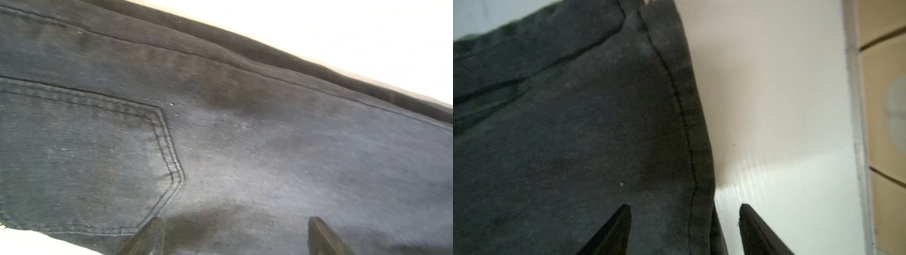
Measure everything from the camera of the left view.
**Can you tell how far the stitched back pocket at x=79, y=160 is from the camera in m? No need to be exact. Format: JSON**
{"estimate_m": 0.13}

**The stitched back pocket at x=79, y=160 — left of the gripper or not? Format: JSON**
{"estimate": true}

